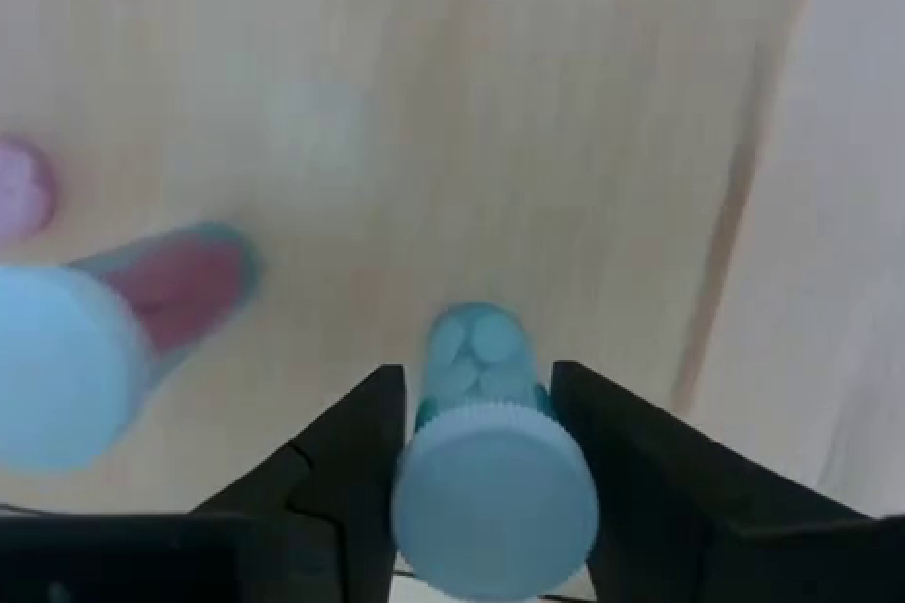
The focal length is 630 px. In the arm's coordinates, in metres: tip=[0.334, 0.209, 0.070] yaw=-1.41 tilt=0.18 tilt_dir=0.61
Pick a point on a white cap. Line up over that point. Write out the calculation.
White cap: pixel (493, 496)
Going straight down, the gripper lands at: (476, 392)
Offset right in the image ≈ 0.001 m
Offset up in the image ≈ 0.000 m
Image right, in the arm's axes = (cos(yaw), sin(yaw)) = (cos(-1.41), sin(-1.41)) = (0.160, -0.987)
Image up, in the arm's axes = (-sin(yaw), cos(yaw)) = (0.987, 0.160)
Move = offset right × image right + offset up × image up = 0.001 × (0.160, -0.987) + 0.000 × (0.987, 0.160) = (0.000, -0.001) m
Goal = tip + move = (0.334, 0.209) + (0.000, -0.001) = (0.334, 0.208) m
Length of the move = √(0.000² + (-0.001)²) = 0.001 m
Lined up before the move (within 0.02 m)? 0.001 < 0.02, so yes
